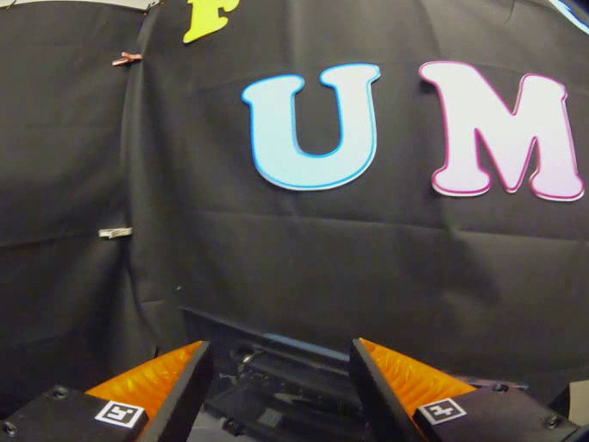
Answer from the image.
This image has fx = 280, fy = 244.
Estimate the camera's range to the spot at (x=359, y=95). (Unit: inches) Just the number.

20.9

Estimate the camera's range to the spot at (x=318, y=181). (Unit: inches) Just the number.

23.2

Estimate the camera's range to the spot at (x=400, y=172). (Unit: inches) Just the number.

20.3

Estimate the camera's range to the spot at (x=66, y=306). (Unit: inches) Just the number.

25.2

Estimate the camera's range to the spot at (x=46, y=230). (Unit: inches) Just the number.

23.7

